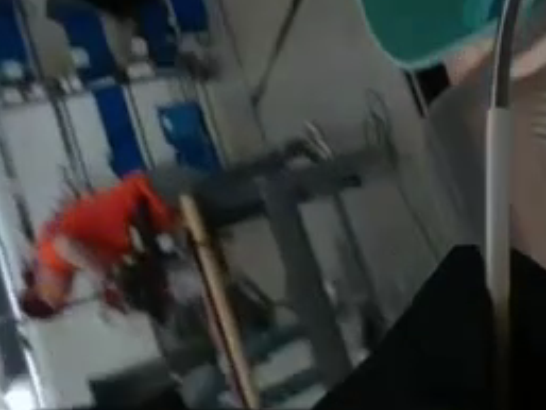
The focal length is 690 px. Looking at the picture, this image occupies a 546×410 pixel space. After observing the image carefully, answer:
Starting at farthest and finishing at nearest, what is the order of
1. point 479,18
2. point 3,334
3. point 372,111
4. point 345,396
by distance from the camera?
point 3,334 → point 372,111 → point 479,18 → point 345,396

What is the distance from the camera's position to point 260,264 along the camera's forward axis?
329.9 cm

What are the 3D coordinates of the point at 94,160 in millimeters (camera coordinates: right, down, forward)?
(-1131, -301, 4890)

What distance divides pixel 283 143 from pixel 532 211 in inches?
168.82

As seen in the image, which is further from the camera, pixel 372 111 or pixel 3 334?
pixel 3 334

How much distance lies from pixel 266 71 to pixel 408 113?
6.852 feet

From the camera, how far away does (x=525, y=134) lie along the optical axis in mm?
321

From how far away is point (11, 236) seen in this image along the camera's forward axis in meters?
4.785

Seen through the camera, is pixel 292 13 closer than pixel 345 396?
No

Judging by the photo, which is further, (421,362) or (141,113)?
(141,113)

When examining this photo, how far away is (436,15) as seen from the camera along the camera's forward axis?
0.267 meters

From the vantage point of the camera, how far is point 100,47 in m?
4.928

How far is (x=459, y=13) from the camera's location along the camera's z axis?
0.266m

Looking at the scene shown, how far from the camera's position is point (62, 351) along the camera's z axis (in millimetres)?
4377

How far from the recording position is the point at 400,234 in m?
3.039

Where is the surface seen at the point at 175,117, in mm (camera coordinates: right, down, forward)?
(-642, -604, 4981)

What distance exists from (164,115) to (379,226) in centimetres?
221.3

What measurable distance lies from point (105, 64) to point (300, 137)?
5.155 ft

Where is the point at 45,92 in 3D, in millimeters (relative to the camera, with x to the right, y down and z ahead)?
(-1430, -740, 4869)

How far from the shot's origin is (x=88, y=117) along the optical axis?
16.064 feet

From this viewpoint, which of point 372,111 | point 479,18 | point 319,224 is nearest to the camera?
point 479,18

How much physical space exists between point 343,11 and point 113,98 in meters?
2.411

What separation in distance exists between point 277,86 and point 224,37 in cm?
97.4
